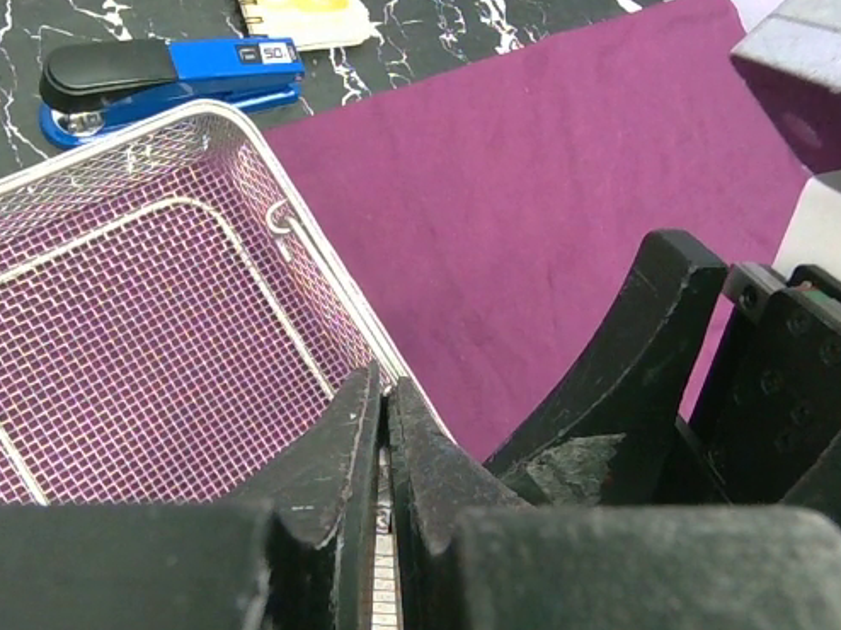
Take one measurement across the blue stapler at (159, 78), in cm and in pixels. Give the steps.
True span ≈ 14.2 cm
Edge pixels: (44, 101), (294, 52)
Apparent span = √((294 − 44)² + (101 − 52)²) = 255 px
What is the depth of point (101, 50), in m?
0.34
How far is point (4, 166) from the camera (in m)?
0.36
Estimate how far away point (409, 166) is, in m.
0.45
